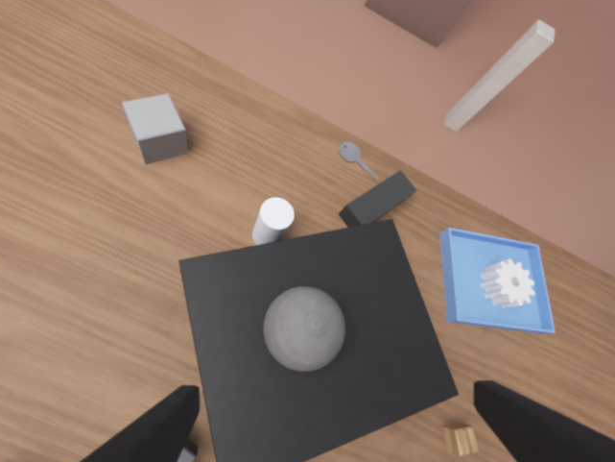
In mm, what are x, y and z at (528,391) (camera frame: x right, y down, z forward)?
(229, 167, 350)

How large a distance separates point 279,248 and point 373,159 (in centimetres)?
18.8

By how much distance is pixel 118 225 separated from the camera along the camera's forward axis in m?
0.295

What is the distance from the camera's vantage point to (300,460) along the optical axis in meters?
0.228

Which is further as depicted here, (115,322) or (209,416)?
(115,322)

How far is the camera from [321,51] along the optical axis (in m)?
1.501

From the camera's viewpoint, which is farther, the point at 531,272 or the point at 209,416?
the point at 531,272

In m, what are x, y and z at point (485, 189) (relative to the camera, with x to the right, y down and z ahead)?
(0.776, -0.179, 1.479)

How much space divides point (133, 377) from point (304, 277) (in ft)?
0.510

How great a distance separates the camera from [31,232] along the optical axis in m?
0.274

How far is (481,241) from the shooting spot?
399 mm

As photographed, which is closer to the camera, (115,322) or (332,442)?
(332,442)

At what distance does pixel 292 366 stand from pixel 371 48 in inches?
67.12

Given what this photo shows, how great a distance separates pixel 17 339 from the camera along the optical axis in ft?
0.807

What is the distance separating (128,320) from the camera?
27.1 centimetres

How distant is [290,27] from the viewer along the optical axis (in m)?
1.500

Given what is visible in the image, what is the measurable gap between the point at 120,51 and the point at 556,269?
0.567m
